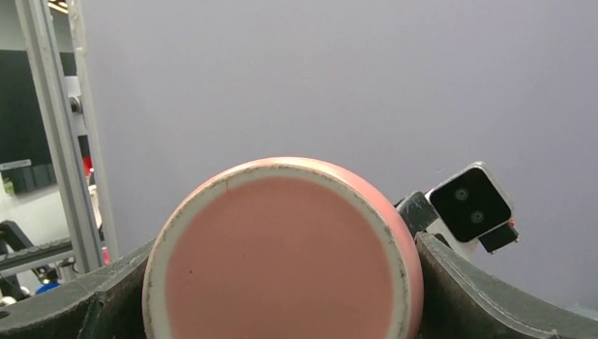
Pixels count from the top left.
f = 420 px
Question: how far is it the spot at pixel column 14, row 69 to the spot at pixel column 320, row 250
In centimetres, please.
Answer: around 88.9 centimetres

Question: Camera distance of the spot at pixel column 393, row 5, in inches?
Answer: around 25.5 inches

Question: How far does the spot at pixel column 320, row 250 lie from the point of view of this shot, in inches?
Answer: around 3.8 inches

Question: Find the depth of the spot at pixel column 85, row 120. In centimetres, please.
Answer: around 72.0 centimetres

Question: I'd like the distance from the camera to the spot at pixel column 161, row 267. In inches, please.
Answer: around 3.9 inches

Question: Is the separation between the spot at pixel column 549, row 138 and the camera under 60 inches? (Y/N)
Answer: Y

